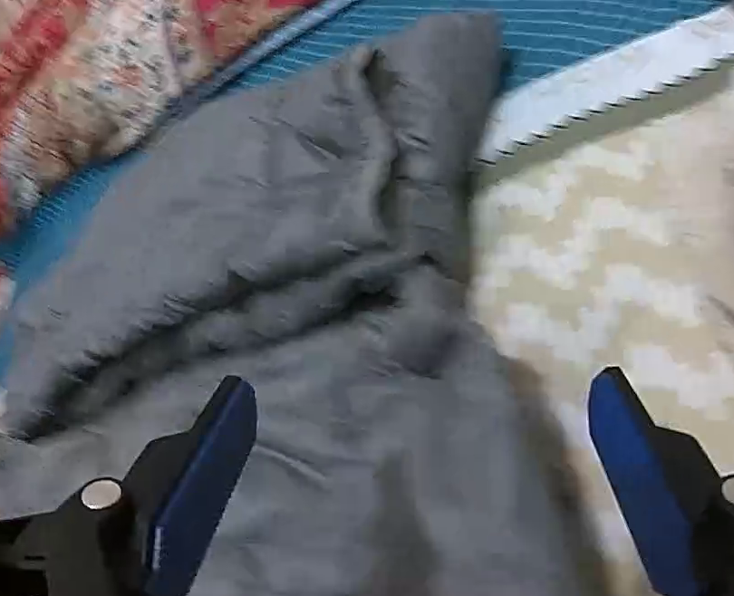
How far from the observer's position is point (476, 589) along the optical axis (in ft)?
0.45

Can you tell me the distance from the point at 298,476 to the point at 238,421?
93mm

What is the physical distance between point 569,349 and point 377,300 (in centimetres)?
7.5

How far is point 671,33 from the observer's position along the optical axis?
208 mm

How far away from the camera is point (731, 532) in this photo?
61 millimetres

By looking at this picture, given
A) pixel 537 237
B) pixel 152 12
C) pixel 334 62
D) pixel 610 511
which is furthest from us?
pixel 152 12

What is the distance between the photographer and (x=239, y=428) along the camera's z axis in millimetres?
108

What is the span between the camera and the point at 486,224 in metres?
0.23

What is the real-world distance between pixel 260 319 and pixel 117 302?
91 millimetres

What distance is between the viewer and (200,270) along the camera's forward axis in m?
0.24

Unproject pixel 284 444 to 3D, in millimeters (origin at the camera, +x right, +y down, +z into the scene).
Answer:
(-31, 55, 204)

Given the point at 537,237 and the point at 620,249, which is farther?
the point at 537,237

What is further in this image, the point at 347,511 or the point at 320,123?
the point at 320,123

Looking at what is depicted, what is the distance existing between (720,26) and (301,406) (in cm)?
24.3

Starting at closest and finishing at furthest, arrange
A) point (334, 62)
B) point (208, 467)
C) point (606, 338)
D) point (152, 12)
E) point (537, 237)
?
point (208, 467)
point (606, 338)
point (537, 237)
point (334, 62)
point (152, 12)

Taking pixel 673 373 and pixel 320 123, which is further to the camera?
pixel 320 123

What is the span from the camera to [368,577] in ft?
0.52

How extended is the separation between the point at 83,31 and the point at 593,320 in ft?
2.40

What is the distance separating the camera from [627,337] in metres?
0.17

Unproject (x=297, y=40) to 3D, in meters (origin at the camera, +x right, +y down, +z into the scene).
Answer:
(-0.070, -0.244, 0.489)

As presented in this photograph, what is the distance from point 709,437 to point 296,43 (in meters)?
0.48

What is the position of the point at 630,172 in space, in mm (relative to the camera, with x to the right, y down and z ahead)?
(101, -47, 193)

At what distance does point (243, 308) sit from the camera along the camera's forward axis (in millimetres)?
238
